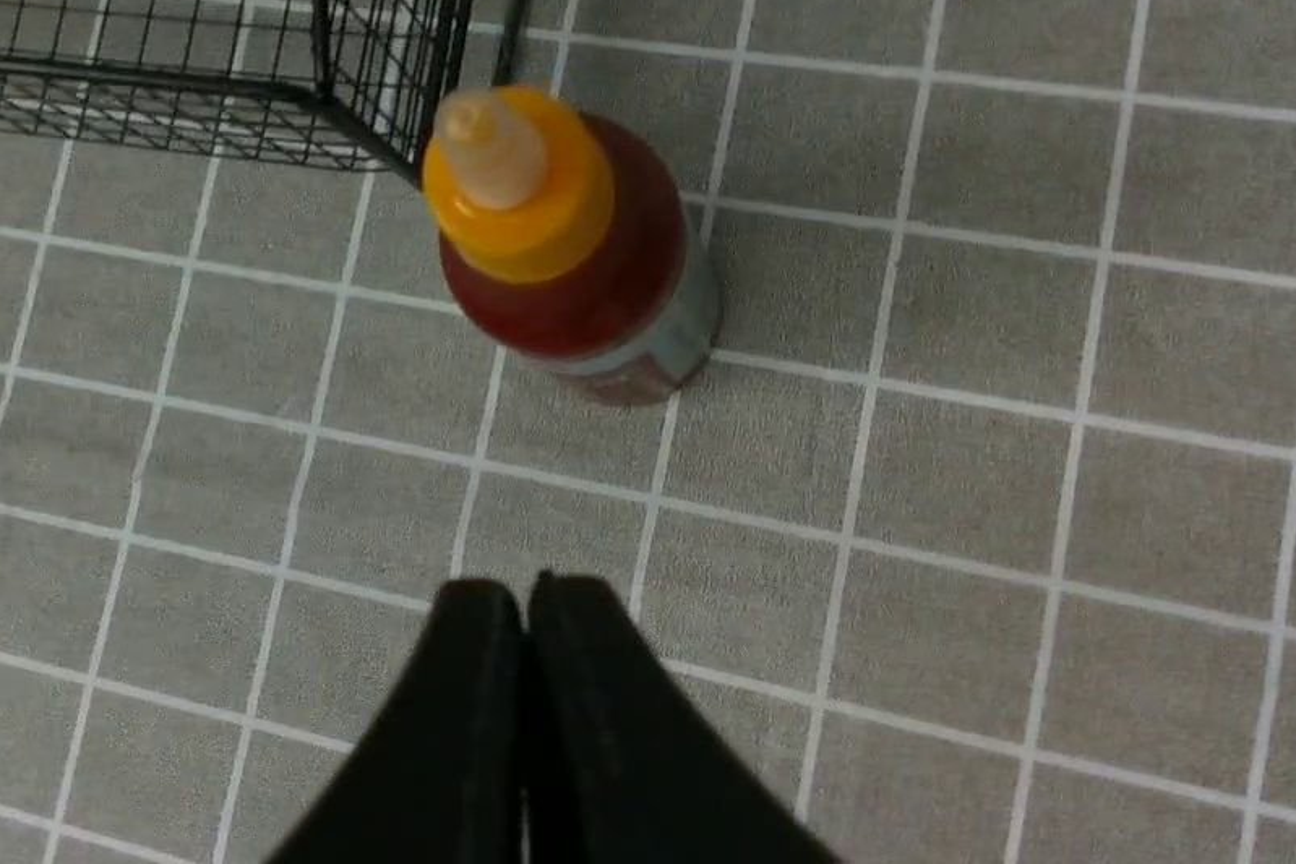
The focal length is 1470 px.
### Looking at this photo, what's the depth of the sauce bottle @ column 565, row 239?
Approximately 10.0 in.

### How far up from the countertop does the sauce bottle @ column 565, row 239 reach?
Approximately 6.0 in.

